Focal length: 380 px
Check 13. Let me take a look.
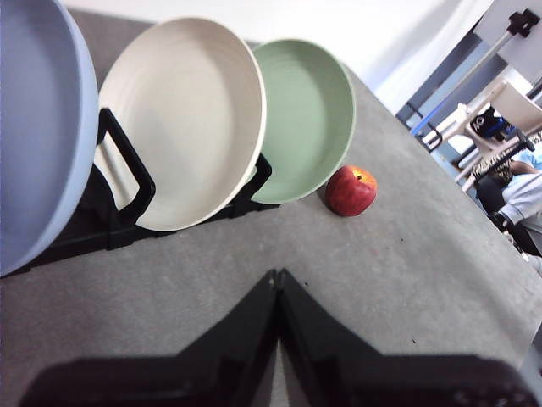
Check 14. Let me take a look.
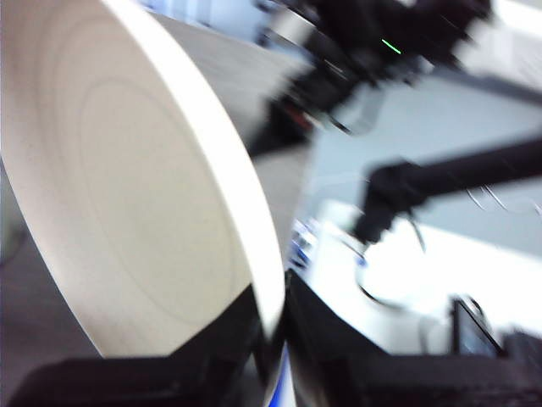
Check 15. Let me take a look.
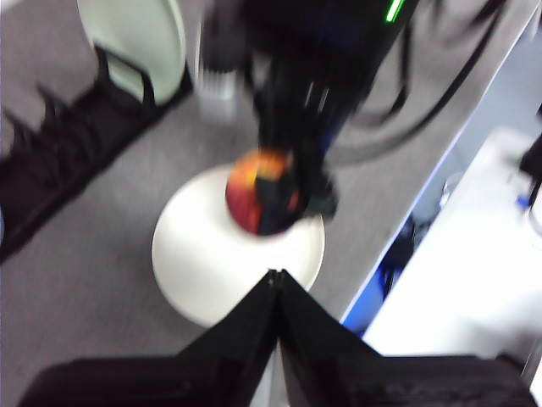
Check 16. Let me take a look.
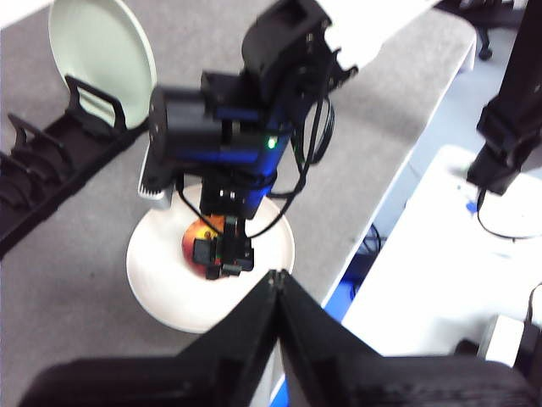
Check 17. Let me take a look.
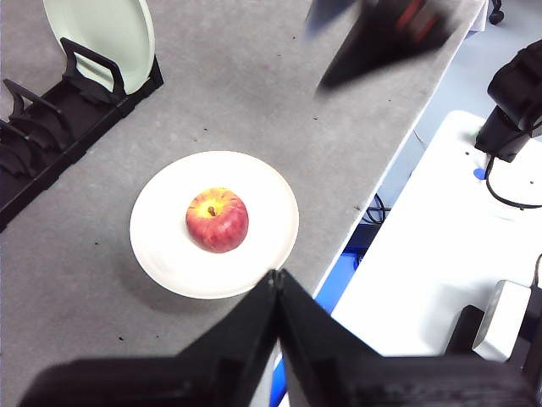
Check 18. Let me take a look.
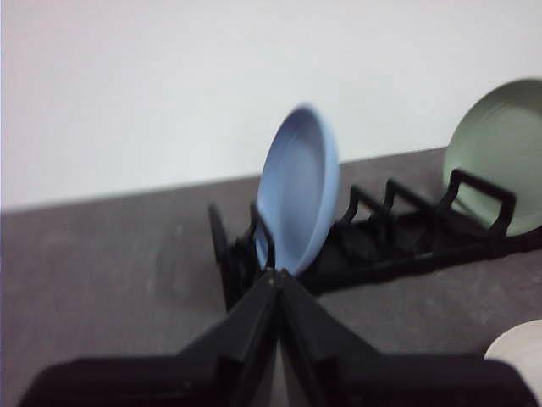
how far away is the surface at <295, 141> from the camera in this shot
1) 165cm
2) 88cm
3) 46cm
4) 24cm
3
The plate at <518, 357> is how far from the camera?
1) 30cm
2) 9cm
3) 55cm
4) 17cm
1
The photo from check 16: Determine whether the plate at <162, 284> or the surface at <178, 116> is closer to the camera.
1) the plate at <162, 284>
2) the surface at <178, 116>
2
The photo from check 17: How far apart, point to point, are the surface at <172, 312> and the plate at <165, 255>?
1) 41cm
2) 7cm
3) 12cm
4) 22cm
2
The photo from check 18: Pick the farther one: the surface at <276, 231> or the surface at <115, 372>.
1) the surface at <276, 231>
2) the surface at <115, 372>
1
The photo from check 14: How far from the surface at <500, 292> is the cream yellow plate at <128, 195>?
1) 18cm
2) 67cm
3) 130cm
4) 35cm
2
